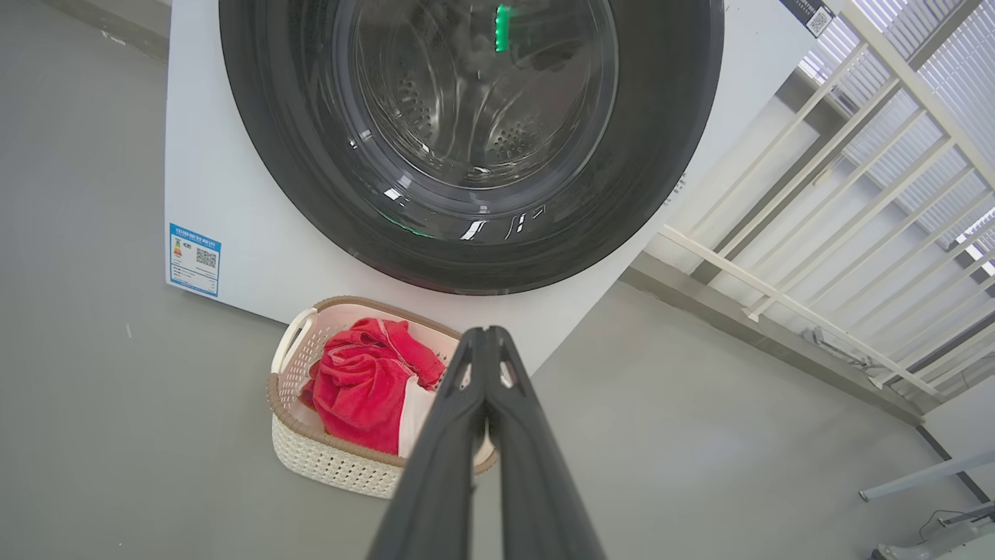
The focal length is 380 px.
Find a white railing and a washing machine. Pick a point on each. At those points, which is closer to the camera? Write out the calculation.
White railing: at (865, 323), depth ≈ 179.4 cm
Washing machine: at (440, 154), depth ≈ 47.6 cm
Comparison: 47.6 < 179.4
Answer: washing machine
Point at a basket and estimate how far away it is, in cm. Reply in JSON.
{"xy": [350, 467], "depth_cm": 44.5}
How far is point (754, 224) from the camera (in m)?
1.512
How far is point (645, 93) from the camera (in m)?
0.403
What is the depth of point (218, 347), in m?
0.517
